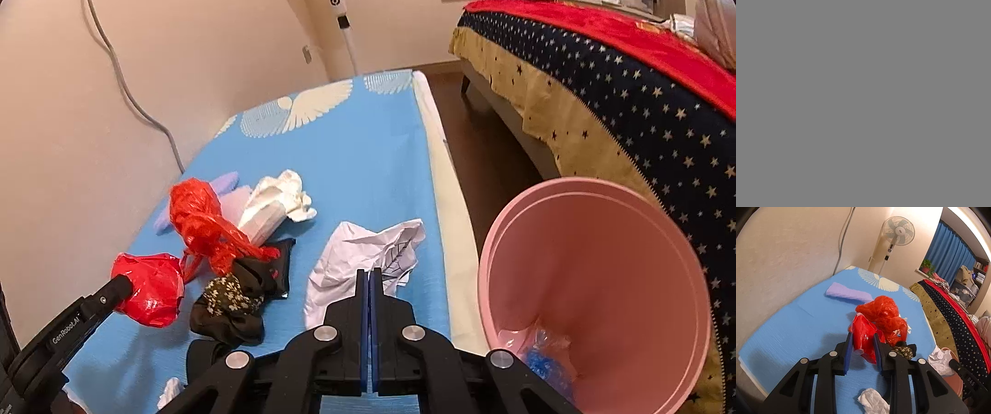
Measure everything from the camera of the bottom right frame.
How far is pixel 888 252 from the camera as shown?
1.162 meters

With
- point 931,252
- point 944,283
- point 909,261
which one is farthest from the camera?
point 931,252

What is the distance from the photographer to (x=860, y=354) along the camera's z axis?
0.108m

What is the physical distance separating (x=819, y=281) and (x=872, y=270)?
1392 mm

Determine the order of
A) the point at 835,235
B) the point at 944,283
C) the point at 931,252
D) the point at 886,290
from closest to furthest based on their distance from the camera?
the point at 835,235
the point at 886,290
the point at 944,283
the point at 931,252

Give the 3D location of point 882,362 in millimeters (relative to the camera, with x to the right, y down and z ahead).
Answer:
(16, 42, 72)

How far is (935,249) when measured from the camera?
147.5 centimetres

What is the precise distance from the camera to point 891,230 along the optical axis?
2.917ft

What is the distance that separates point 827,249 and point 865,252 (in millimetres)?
643

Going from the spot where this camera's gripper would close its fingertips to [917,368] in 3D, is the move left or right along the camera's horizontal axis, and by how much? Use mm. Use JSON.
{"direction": "right", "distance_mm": 43}

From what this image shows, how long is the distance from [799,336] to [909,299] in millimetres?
506

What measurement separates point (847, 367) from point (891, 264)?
5.365 ft

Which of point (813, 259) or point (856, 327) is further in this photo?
point (813, 259)

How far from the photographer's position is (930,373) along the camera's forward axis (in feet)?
0.165

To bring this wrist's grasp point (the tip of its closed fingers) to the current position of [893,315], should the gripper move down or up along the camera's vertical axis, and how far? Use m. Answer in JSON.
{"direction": "up", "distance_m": 0.025}

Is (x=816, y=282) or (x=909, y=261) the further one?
(x=909, y=261)

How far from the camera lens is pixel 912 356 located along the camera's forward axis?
168mm

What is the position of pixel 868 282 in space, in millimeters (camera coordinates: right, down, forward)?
(24, -141, 475)

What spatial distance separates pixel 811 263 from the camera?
8.84 inches

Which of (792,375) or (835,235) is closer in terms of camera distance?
(792,375)

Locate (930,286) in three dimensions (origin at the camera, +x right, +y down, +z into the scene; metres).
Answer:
(0.687, -0.254, 0.828)

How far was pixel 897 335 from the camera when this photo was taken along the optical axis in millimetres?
211

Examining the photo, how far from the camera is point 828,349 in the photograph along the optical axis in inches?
6.40

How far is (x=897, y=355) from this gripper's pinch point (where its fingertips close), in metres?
0.063

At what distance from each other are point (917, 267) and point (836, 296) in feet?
5.315

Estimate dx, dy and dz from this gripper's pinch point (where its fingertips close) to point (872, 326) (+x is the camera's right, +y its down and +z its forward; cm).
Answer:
(1.2, -1.2, 0.5)

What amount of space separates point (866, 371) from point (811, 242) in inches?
12.40
